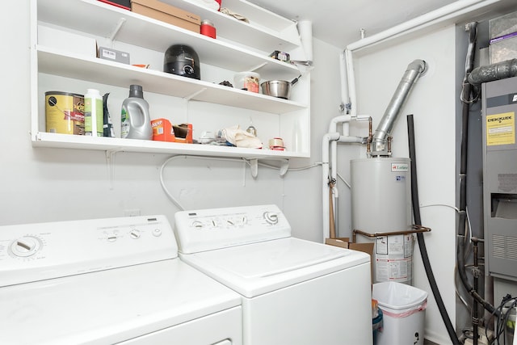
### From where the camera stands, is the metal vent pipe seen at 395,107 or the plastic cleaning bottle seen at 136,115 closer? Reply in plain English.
Of the two, the metal vent pipe seen at 395,107 and the plastic cleaning bottle seen at 136,115, the one nearest the camera is the plastic cleaning bottle.

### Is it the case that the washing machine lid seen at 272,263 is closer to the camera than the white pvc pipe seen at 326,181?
yep

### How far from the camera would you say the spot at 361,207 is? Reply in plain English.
The spot at 361,207 sits 7.7 ft from the camera.

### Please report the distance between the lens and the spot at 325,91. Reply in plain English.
The z-distance from the camera to the spot at 325,91 is 8.6 ft.

